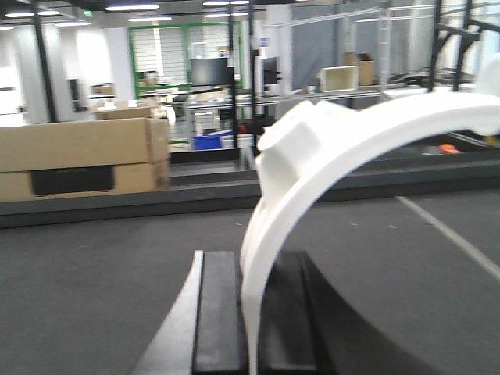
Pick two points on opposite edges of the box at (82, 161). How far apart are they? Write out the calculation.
Physical span: about 21.5 cm
Opposite edges: (80, 122), (85, 195)
Span in the image = sqrt((85 - 80)^2 + (195 - 122)^2) = 73 px
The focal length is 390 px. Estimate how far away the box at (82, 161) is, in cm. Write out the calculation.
Distance = focal length * physical span / span in the image = 390 * 21.5 / 73 = 114.9 cm
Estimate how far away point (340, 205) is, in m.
1.120
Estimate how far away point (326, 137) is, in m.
0.091
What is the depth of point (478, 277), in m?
0.735
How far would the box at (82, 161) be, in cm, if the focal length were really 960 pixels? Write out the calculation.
Distance = focal length * physical span / span in the image = 960 * 21.5 / 73 = 282.7 cm
